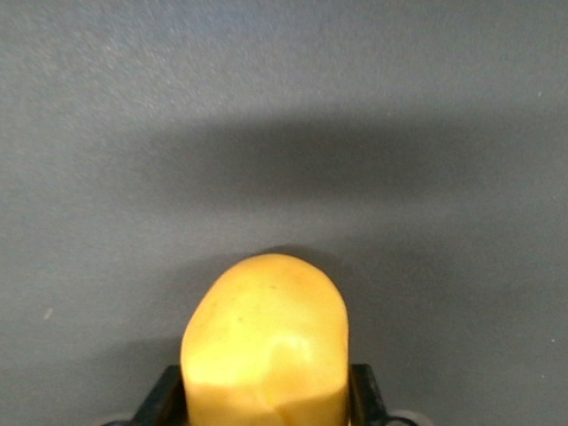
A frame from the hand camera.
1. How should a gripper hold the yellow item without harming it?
Gently, with light, even pressure
2. How far off is pixel (x=440, y=48) from whoever took this picture (cm)?
15.5 cm
3. From where the camera stands, is pixel (x=216, y=154) or the spot at (x=267, y=325) closer?
the spot at (x=267, y=325)
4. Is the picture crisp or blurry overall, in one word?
Blurry
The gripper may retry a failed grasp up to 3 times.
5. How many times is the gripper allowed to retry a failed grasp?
It may retry up to 3 times.
6. which one is more distant pixel (x=399, y=400) or pixel (x=276, y=128)
pixel (x=399, y=400)
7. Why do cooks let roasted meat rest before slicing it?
Resting helps the meat hold on to its juices when it is cut.
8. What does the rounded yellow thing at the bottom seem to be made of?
It looks like a smooth-skinned fruit or vegetable.
9. Please determine how far apart the spot at (x=267, y=325) and pixel (x=64, y=273) are. In cm, please.
8.0 cm
